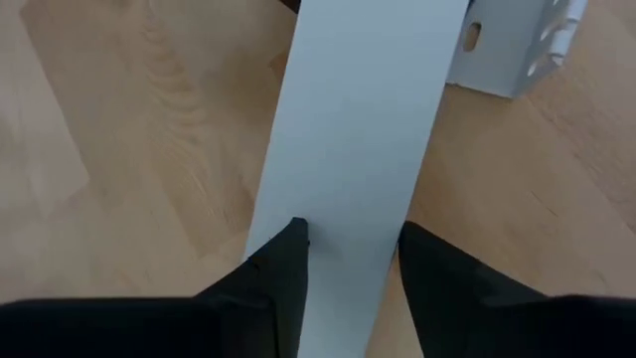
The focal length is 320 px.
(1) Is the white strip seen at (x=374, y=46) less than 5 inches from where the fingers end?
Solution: yes
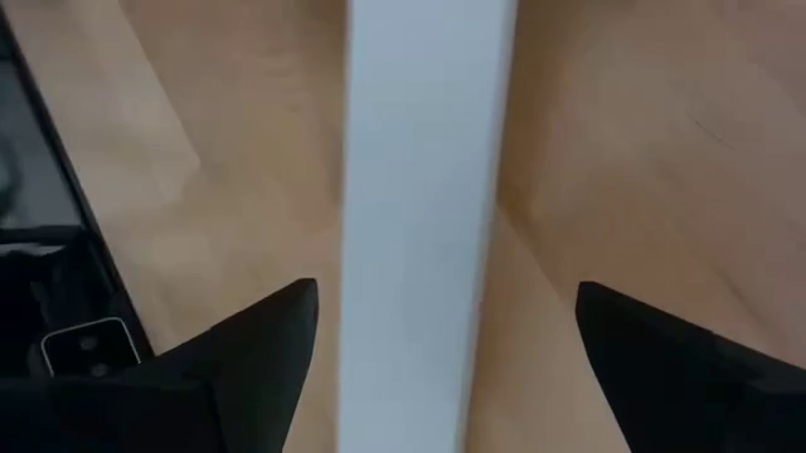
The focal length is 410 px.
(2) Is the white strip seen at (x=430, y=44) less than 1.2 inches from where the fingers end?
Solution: no
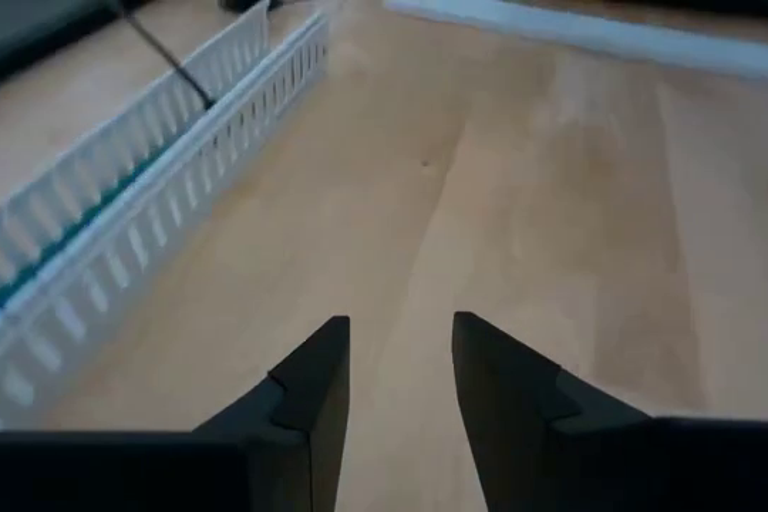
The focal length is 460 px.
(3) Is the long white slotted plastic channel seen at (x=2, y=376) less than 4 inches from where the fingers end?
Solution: no
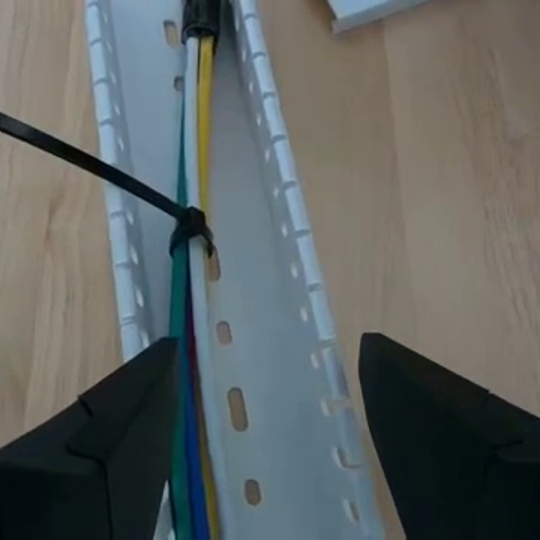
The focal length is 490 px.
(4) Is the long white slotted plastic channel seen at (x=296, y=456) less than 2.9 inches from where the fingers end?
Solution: yes
